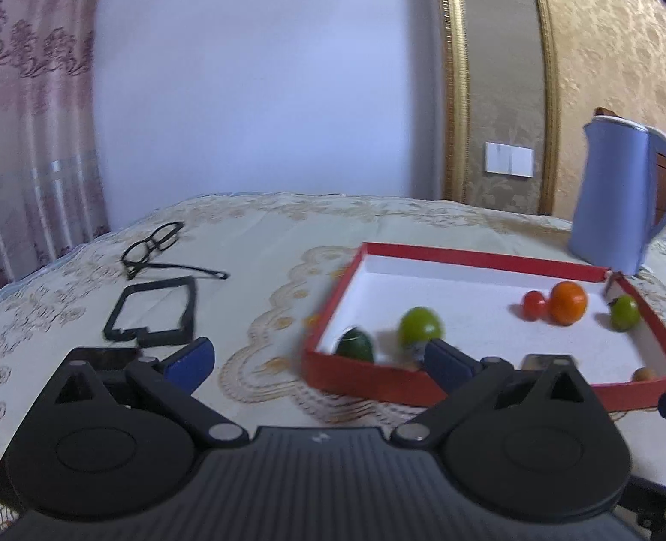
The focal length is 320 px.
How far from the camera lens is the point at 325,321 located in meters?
0.228

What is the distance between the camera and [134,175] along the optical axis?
0.962 metres

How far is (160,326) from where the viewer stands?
10.18 inches

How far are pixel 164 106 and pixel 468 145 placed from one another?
38.61 inches

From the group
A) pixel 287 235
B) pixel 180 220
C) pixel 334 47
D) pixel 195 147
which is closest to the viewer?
pixel 287 235

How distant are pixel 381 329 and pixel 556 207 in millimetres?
999

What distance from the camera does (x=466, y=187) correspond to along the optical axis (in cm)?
86.7

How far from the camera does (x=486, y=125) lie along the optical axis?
0.787 meters

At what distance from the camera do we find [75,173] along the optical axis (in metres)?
0.862

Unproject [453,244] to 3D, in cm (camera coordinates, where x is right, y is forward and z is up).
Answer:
(17.4, 43.7, 3.7)

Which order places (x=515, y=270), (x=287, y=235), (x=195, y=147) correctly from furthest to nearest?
(x=195, y=147), (x=287, y=235), (x=515, y=270)

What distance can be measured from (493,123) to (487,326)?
0.787 m

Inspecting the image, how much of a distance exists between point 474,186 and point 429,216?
1.380 feet

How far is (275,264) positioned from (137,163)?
927mm

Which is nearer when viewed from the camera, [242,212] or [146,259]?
[146,259]

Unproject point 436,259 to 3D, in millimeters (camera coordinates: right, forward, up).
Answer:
(111, 331, 11)

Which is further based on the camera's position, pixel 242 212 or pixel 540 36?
pixel 540 36

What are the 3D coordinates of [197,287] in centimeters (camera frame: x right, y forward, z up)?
(-14.8, 32.8, -1.9)

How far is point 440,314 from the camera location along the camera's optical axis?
0.907 ft

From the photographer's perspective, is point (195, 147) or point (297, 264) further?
point (195, 147)

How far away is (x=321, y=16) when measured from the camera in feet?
2.456

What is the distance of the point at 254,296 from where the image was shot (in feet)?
1.026

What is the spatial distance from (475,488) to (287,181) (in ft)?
3.265
